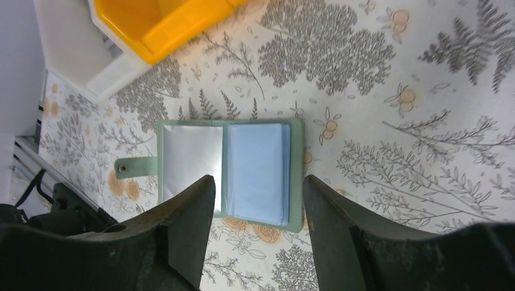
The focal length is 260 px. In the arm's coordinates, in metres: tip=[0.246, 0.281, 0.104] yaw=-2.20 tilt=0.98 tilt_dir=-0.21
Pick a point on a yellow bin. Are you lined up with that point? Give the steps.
Yellow bin: at (165, 31)
Where the gripper would land, going straight down: (316, 167)
Gap right in the image ≈ -0.141 m
Gap up in the image ≈ 0.135 m
Image right, in the arm's axes = (cos(yaw), sin(yaw)) = (cos(-2.20), sin(-2.20)) = (-0.589, -0.808)
Image up, in the arm's axes = (-sin(yaw), cos(yaw)) = (0.808, -0.589)
Move = gap right · image right + gap up · image up = -0.141 · (-0.589, -0.808) + 0.135 · (0.808, -0.589) = (0.192, 0.034) m
Goal = tip + move = (0.246, 0.281) + (0.192, 0.034) = (0.438, 0.315) m
Distance to move = √(0.192² + 0.034²) = 0.195 m
Lined up (within 0.02 m)? 0.195 ≥ 0.02, so no
